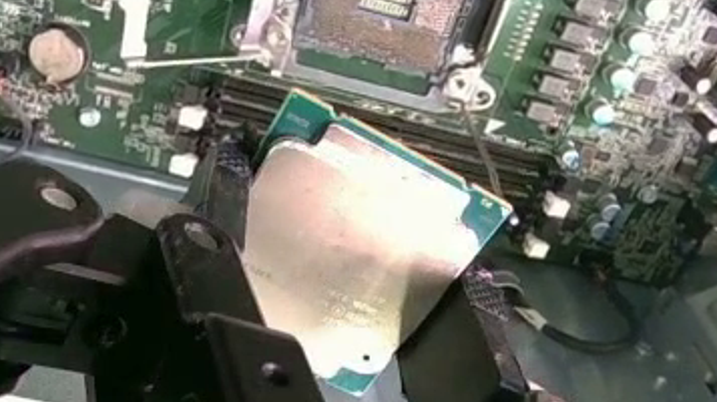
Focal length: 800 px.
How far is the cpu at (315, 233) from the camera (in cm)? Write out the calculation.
Actual size ≈ 4.1 cm
Edges: (250, 196), (434, 303)
Apparent size = sqrt((434 - 250)^2 + (303 - 196)^2) = 213 px
Depth = focal length * actual size / apparent size = 800 * 4.1 / 213 = 15.4 cm
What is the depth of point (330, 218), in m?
0.142
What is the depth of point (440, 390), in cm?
14.2
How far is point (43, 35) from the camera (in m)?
0.290
